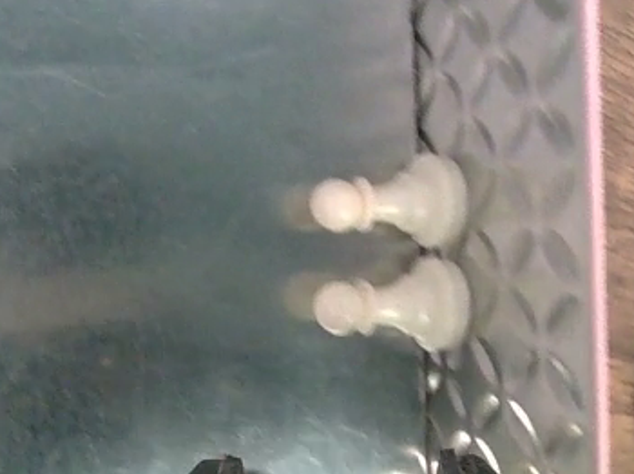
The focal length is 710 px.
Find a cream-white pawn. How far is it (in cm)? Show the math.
Location: (426, 306)
Edge pixels: (314, 303), (470, 303)
Size in the image = 470 - 314 = 156 px
Physical size: about 2.5 cm
Distance = focal length * physical size / size in the image = 710 * 2.5 / 156 = 11.4 cm
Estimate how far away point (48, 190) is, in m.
0.108
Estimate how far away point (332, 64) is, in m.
0.124
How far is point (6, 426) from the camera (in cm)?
10.8
